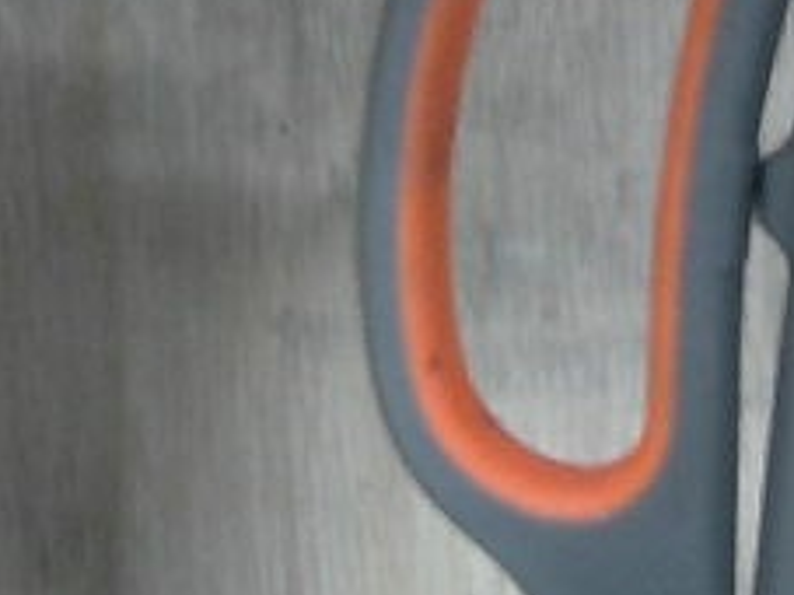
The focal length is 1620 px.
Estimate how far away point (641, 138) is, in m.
0.227
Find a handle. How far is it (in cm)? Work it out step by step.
Position in the image: (617, 544)
Edges: (365, 271), (737, 310)
Size in pixels = √((737 − 365)² + (310 − 271)²) = 374 px
Real size ≈ 3.4 cm
Distance from the camera = focal length × real size ÷ size in pixels = 1620 × 3.4 ÷ 374 = 14.7 cm
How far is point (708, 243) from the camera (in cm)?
14.3
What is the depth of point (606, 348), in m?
0.232
